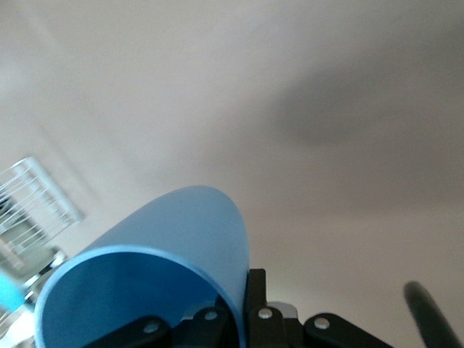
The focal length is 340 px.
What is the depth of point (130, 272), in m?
0.176
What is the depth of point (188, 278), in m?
0.193
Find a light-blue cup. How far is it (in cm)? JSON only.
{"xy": [177, 255], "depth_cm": 11.2}
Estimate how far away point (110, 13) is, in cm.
46.7
